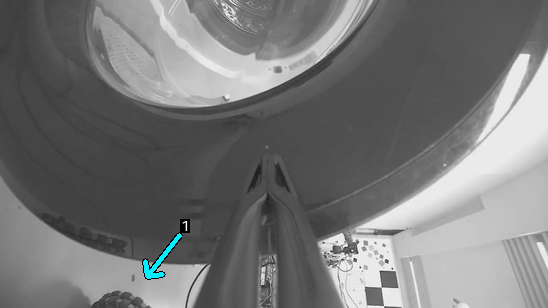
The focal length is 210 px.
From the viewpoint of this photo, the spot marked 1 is 713 mm away.
